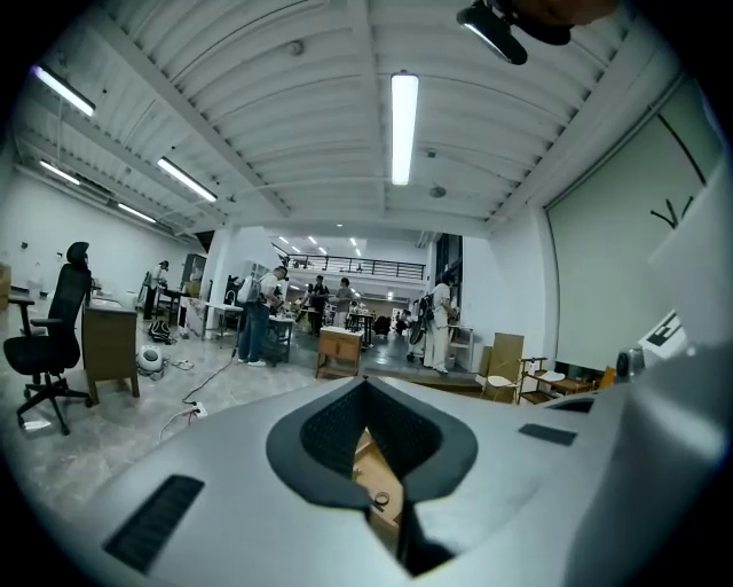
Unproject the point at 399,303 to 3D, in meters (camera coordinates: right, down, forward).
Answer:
(1.031, 0.314, 5.146)

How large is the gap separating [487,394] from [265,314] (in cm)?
347.3

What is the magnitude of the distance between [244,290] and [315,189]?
1.89 metres

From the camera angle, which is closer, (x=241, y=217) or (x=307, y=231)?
(x=241, y=217)

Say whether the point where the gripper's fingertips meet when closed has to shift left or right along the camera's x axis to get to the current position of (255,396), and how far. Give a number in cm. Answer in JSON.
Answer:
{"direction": "left", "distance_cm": 115.1}

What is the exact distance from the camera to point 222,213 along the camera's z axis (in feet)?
10.33

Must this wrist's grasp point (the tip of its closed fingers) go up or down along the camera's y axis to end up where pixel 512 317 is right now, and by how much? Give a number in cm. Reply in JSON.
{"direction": "down", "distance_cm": 27.4}

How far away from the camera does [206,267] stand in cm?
336.7

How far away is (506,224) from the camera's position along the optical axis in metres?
2.12

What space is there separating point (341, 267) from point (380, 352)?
9.205ft

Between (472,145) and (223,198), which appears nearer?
(472,145)

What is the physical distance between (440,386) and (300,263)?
193.59 inches

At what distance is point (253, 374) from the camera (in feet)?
6.53

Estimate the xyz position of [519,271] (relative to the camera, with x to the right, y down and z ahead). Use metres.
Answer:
(2.060, -0.290, 1.855)

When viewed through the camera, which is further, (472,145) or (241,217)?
(241,217)

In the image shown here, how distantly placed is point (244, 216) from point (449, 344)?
481.9cm

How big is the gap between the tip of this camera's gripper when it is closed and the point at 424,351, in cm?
316.0

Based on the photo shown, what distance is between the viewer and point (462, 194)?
2.13m

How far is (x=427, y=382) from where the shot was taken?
2.24 m

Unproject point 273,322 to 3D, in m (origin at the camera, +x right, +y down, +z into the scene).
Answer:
(-1.477, 0.483, 2.587)

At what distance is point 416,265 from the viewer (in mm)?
4916

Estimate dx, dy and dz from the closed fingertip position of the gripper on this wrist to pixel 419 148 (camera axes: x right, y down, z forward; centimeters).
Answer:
(60.0, -165.4, 143.7)

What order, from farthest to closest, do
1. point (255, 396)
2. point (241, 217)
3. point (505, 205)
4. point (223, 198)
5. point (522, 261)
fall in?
point (241, 217) → point (223, 198) → point (505, 205) → point (522, 261) → point (255, 396)

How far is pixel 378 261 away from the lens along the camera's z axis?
5043 millimetres

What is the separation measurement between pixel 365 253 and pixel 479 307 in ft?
11.10

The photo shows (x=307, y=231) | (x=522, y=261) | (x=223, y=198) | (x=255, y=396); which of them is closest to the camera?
(x=255, y=396)

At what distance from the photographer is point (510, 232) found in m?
2.05
